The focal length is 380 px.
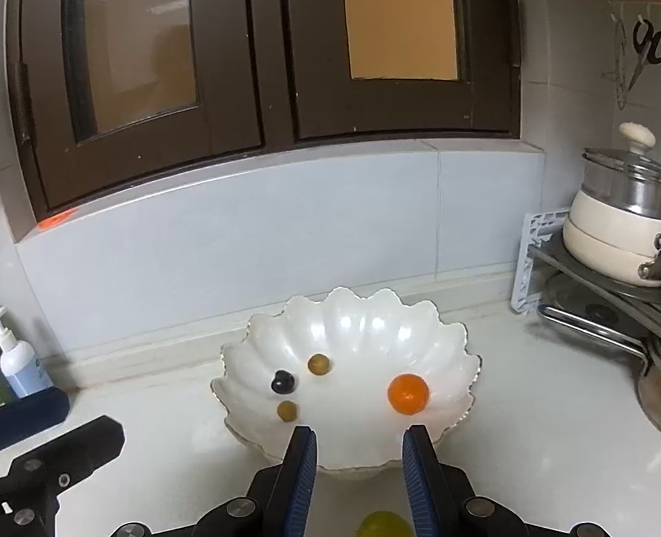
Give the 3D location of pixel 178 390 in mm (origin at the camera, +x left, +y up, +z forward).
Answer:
(210, -158, 465)

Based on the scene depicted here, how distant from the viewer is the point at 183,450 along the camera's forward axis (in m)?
0.371

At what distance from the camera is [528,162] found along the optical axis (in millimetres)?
497

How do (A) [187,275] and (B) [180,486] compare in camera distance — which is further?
(A) [187,275]

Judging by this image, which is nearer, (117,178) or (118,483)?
(118,483)

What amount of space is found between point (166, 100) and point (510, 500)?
62.6 centimetres

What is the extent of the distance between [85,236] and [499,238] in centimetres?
59.5

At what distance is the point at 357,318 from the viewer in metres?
0.498

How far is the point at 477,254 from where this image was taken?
1.808 ft

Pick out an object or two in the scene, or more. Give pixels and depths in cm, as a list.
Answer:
- white scalloped bowl (354, 319): 49.8 cm
- orange fruit (407, 393): 37.2 cm
- dark berry (282, 382): 42.2 cm

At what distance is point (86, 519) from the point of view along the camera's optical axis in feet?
0.921

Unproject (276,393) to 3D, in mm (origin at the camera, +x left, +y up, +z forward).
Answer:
(66, -147, 426)

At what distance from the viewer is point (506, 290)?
22.53 inches

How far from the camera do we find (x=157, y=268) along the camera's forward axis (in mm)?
462

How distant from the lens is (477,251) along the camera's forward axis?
1.801 ft

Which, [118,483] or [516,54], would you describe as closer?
[118,483]

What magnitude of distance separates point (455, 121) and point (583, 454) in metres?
0.485

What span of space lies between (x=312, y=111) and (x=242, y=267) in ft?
0.754
